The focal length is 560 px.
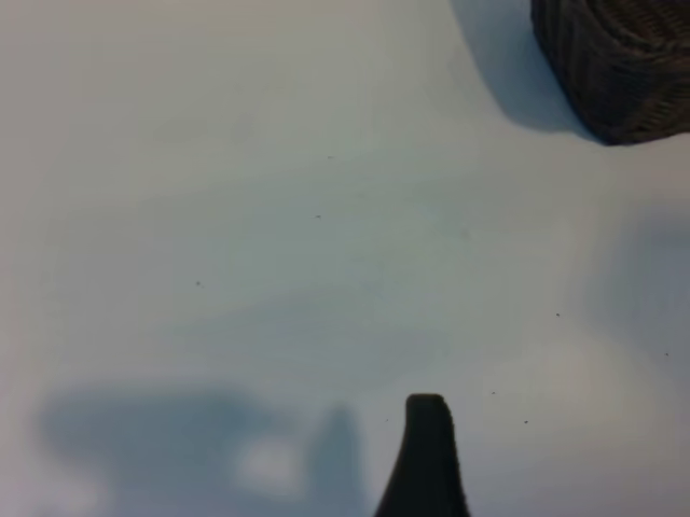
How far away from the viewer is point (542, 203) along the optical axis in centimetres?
36.4

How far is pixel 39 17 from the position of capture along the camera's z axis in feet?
1.502

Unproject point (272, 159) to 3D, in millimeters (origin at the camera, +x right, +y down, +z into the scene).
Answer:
(-55, -59, 386)

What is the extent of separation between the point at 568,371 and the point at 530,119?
181mm

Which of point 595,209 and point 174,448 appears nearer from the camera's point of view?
point 174,448

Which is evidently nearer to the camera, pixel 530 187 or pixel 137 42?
pixel 530 187

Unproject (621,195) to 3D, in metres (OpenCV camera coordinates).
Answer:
(0.176, -0.032, 0.366)

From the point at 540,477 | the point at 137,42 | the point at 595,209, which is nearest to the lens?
the point at 540,477

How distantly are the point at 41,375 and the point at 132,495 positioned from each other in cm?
8.9

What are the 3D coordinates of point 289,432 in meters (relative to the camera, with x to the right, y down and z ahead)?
(-0.034, 0.101, 0.301)

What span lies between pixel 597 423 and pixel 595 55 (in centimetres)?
20.6

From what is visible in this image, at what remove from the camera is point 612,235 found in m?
0.352

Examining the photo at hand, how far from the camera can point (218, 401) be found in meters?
0.309

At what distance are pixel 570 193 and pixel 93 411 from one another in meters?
0.318

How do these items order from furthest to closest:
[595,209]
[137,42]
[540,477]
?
[137,42]
[595,209]
[540,477]

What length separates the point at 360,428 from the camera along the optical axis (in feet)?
0.987

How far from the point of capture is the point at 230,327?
12.97 inches

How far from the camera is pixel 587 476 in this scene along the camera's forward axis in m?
0.287

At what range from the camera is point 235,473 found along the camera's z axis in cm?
29.2

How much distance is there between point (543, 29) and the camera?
1.278 feet

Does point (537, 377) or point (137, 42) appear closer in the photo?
point (537, 377)

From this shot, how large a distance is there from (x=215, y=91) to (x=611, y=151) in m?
0.286

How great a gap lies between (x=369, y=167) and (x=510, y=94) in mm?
122
